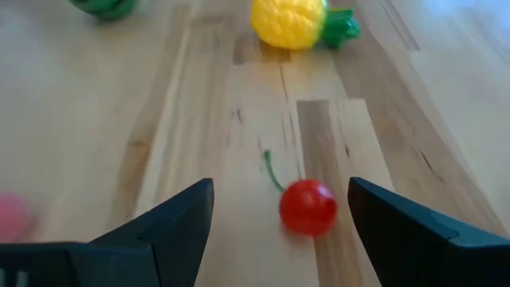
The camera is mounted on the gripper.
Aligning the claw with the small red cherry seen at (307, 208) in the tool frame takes 11 mm to the right and 10 mm down.
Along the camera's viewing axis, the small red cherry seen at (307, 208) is 112 mm out.
